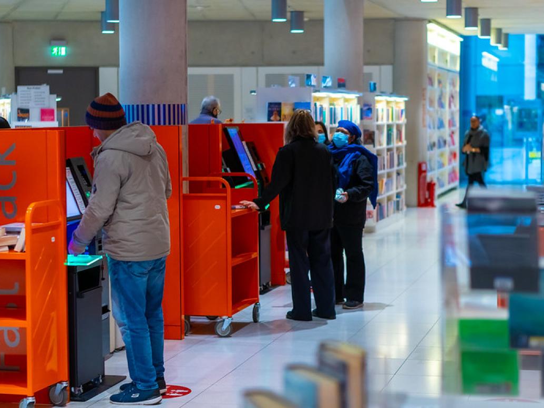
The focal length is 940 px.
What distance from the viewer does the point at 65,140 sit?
18.7 feet

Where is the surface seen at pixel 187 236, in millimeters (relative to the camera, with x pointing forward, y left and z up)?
(6886, 617, -240)

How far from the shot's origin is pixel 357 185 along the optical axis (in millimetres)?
7673

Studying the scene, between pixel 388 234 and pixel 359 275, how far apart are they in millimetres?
5675

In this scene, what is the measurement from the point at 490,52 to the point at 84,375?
70.4ft

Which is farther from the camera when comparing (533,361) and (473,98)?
(473,98)

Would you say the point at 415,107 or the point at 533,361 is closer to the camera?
the point at 533,361

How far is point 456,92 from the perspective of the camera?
22438 millimetres

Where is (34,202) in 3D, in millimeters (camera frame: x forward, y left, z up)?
(4771, 1196, 7)

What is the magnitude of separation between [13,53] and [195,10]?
397 cm

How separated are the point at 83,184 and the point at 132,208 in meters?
0.85

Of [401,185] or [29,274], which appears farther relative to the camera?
[401,185]

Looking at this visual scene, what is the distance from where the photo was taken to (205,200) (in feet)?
22.3

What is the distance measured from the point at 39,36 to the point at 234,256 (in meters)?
12.4

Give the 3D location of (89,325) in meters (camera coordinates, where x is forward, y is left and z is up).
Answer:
(5.27, 1.02, -0.68)

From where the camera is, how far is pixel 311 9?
16.9 meters

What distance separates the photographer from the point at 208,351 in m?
6.35

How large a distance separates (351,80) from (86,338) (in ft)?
30.6

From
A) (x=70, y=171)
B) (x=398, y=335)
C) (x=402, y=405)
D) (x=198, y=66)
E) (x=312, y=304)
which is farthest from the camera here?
(x=198, y=66)

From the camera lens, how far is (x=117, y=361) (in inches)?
238

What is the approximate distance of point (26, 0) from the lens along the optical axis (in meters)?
16.0

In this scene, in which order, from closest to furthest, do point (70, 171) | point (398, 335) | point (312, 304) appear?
point (70, 171), point (398, 335), point (312, 304)

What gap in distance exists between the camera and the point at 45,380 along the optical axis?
4.91 metres
